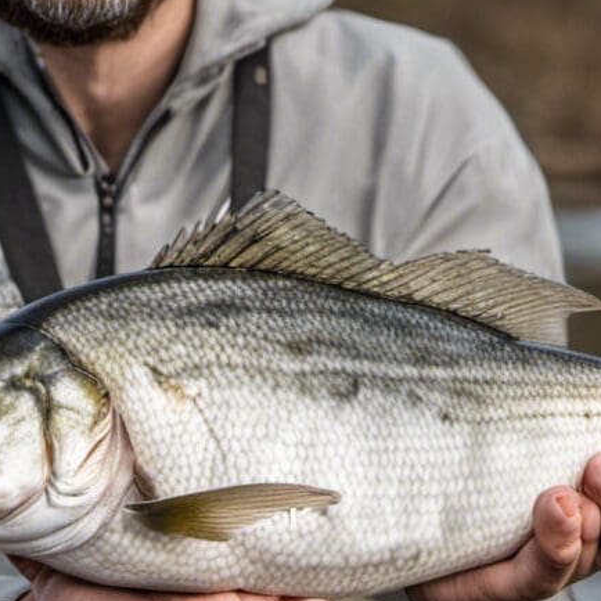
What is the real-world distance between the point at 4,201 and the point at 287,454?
1209 millimetres

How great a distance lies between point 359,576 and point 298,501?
201 millimetres

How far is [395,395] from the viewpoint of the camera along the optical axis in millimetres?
2711

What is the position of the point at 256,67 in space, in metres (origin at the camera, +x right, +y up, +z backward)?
(-0.08, 0.42, -3.87)

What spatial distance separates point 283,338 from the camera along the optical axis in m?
2.67

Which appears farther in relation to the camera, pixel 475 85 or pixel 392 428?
pixel 475 85

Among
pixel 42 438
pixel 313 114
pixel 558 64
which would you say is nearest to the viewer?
pixel 42 438

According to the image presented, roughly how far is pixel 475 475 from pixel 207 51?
126cm

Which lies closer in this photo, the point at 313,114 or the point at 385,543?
the point at 385,543

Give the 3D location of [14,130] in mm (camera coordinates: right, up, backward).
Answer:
(-500, 297, -3732)

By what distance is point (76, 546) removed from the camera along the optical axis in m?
2.48

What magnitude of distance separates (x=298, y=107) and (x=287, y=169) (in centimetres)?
14

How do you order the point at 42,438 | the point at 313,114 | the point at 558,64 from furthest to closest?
the point at 558,64 > the point at 313,114 > the point at 42,438

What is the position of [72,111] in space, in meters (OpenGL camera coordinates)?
(-0.40, 0.33, -3.74)

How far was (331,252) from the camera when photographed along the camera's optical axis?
9.26 ft

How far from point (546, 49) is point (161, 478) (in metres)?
47.2

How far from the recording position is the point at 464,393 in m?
2.79

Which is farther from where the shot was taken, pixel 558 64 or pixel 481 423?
pixel 558 64

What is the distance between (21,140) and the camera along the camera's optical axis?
3738 millimetres

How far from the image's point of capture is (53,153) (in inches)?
147

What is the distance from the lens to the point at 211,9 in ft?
12.5

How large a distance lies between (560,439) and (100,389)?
0.68 metres

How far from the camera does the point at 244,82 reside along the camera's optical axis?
3832 millimetres
